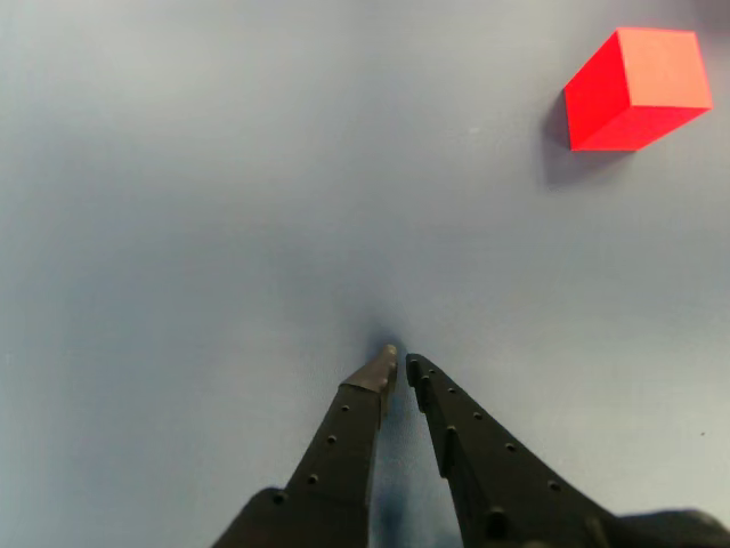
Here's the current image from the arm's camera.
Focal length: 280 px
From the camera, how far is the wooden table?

Can't see any wooden table.

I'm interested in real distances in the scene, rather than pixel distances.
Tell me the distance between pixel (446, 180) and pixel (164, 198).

Roughly 15.0 centimeters.

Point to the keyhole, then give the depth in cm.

Not in the image.

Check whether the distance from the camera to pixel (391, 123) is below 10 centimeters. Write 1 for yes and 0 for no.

0

